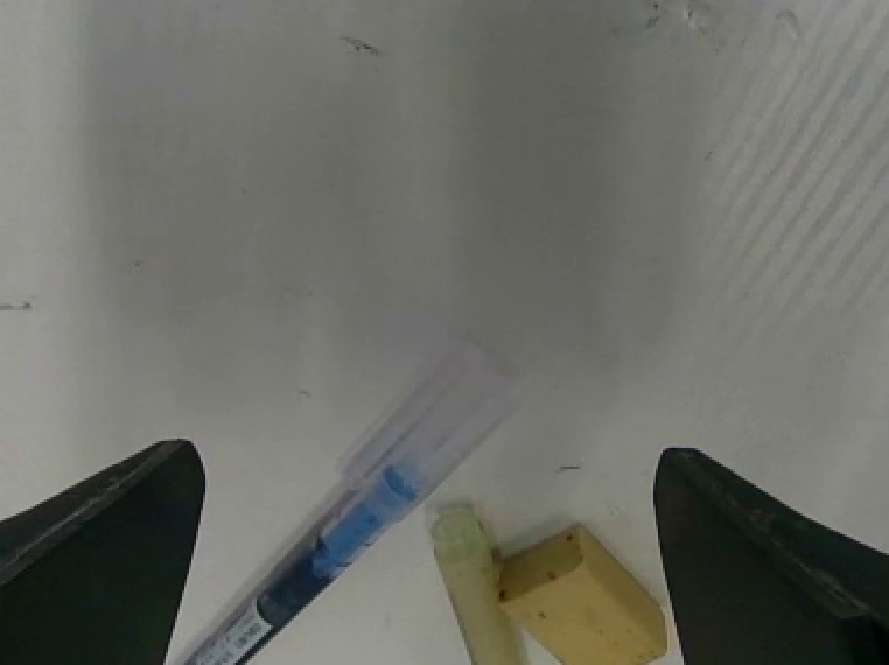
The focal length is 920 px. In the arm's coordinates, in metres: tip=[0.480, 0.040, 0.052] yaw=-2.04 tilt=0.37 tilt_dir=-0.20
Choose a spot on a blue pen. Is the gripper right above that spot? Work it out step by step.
Blue pen: pixel (463, 400)
Going straight down, the gripper lands at: (448, 381)
Offset right in the picture ≈ 0.002 m
Offset up in the picture ≈ -0.004 m
Picture right, in the arm's axes = (cos(yaw), sin(yaw)) = (cos(-2.04), sin(-2.04)) = (-0.452, -0.892)
Picture up, in the arm's axes = (-sin(yaw), cos(yaw)) = (0.892, -0.452)
Move = offset right × picture right + offset up × picture up = 0.002 × (-0.452, -0.892) + (-0.004) × (0.892, -0.452) = (-0.004, 0.000) m
Target = tip + move = (0.480, 0.040) + (-0.004, 0.000) = (0.476, 0.040) m
Distance to move = √((-0.004)² + 0.000²) = 0.004 m
Lined up (within 0.02 m)? 0.004 < 0.02, so yes
